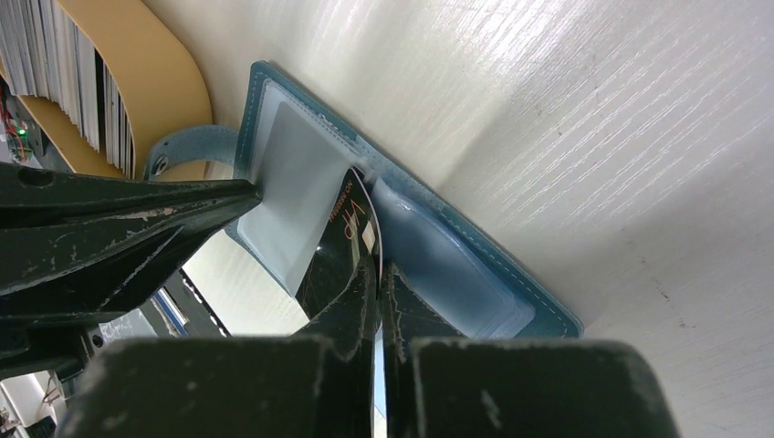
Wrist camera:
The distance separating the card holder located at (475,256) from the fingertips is 1.5 inches.
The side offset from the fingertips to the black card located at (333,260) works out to 0.8 inches left.
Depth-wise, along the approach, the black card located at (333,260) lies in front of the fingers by 0.4 inches.
